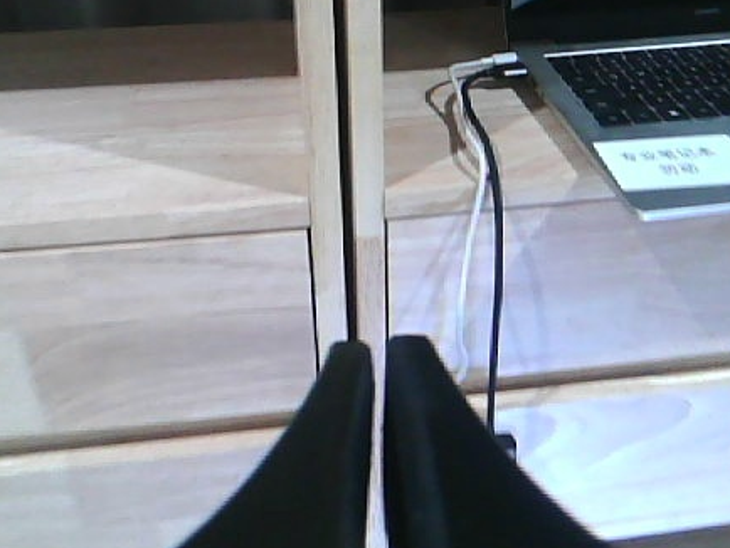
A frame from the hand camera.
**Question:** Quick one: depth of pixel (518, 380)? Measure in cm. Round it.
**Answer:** 55

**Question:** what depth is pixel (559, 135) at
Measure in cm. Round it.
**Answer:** 51

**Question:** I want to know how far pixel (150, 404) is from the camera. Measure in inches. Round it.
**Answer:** 21

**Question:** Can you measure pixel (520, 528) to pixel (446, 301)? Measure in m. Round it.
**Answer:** 0.43

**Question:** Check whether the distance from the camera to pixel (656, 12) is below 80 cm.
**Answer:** yep

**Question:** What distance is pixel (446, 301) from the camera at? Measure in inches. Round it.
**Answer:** 20

